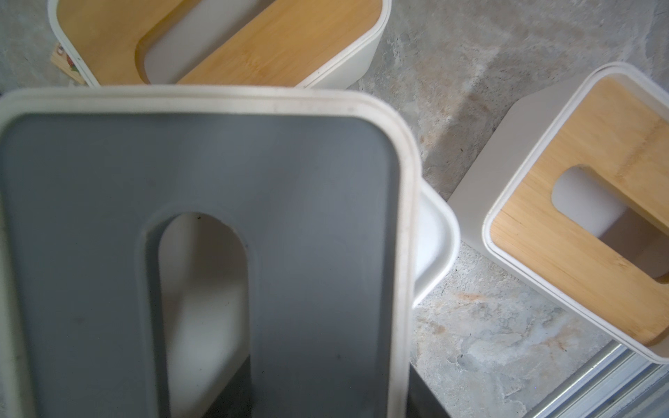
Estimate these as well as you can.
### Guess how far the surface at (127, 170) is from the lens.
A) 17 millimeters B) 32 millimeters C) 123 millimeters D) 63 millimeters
D

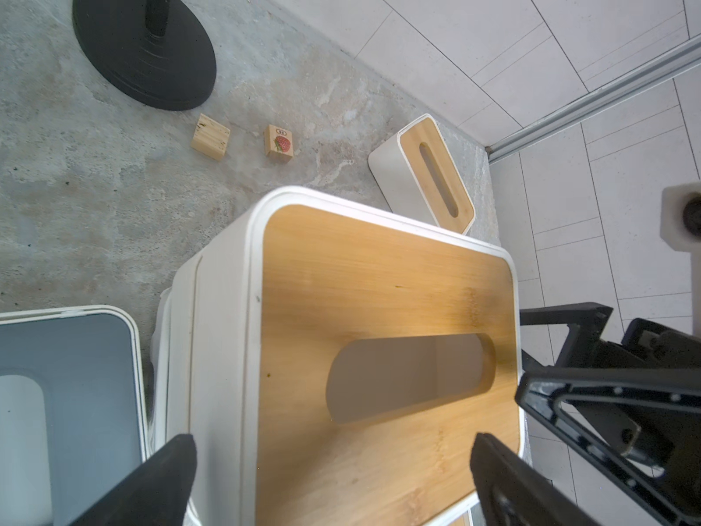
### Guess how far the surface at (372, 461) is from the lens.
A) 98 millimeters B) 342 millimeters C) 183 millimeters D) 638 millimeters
A

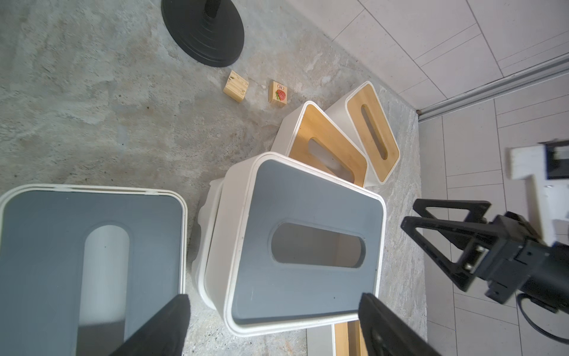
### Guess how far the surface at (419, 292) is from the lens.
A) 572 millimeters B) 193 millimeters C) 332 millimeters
A

